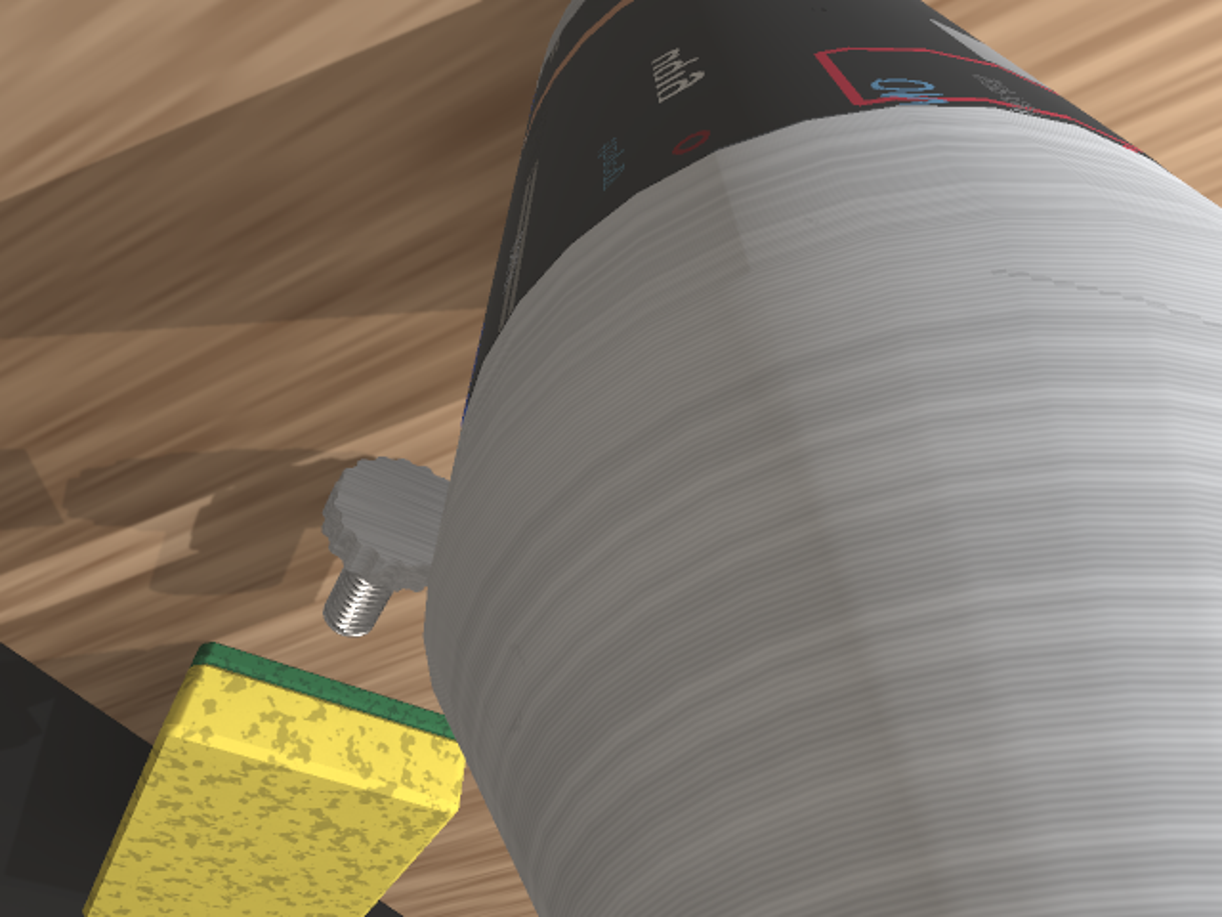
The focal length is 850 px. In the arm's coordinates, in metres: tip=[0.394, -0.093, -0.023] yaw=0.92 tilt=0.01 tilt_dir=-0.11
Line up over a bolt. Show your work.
Bolt: pixel (380, 537)
Where the gripper would land: (659, 429)
Offset right in the image ≈ -0.054 m
Offset up in the image ≈ -0.007 m
Image right, in the arm's axes = (cos(yaw), sin(yaw)) = (cos(0.92), sin(0.92)) = (0.606, 0.796)
Image up, in the arm's axes = (-sin(yaw), cos(yaw)) = (-0.796, 0.606)
Move = offset right × image right + offset up × image up = -0.054 × (0.606, 0.796) + (-0.007) × (-0.796, 0.606) = (-0.027, -0.047) m
New position = tip + move = (0.394, -0.093) + (-0.027, -0.047) = (0.367, -0.140) m
Distance to move = √((-0.027)² + (-0.047)²) = 0.054 m
Lined up before moving (within 0.02 m)? 0.054 ≥ 0.02, so no
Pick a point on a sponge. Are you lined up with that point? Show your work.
Sponge: pixel (277, 797)
Where the gripper would land: (659, 429)
Offset right in the image ≈ -0.093 m
Offset up in the image ≈ -0.094 m
Image right, in the arm's axes = (cos(yaw), sin(yaw)) = (cos(0.92), sin(0.92)) = (0.606, 0.796)
Image up, in the arm's axes = (-sin(yaw), cos(yaw)) = (-0.796, 0.606)
Move = offset right × image right + offset up × image up = -0.093 × (0.606, 0.796) + (-0.094) × (-0.796, 0.606) = (0.018, -0.131) m
New position = tip + move = (0.394, -0.093) + (0.018, -0.131) = (0.412, -0.224) m
Distance to move = √(0.018² + (-0.131)²) = 0.132 m
Lined up (within 0.02 m)? 0.132 ≥ 0.02, so no
